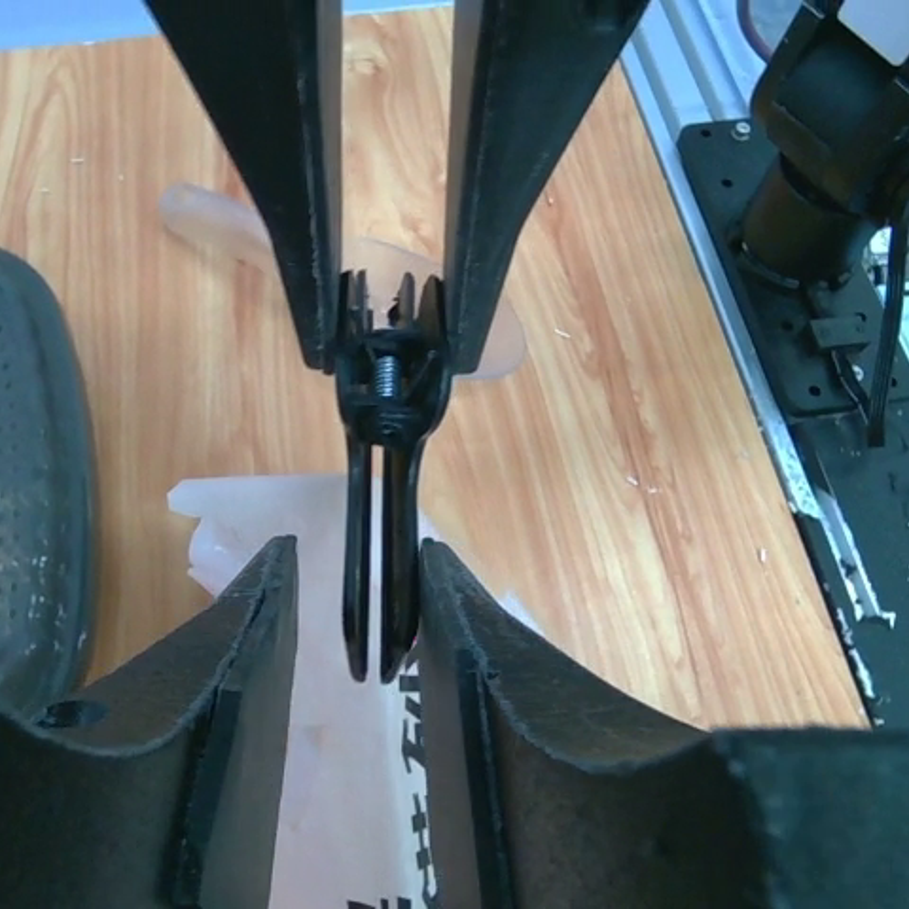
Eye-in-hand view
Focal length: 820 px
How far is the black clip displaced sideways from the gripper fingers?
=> Right: 0.008 metres.
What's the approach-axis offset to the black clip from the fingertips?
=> 0.029 metres.
